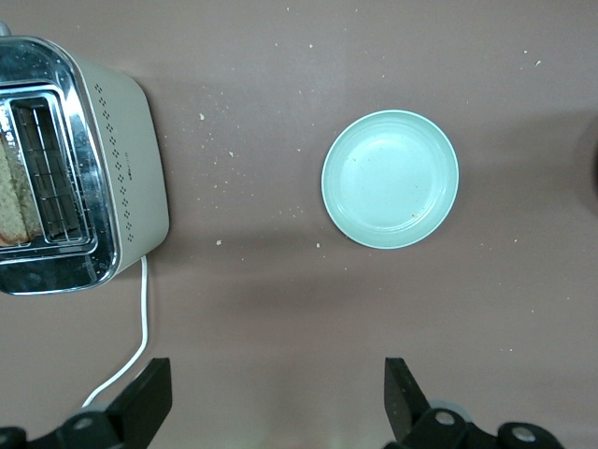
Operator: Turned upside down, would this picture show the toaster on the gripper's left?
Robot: No
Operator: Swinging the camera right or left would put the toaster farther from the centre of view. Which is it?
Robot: Right
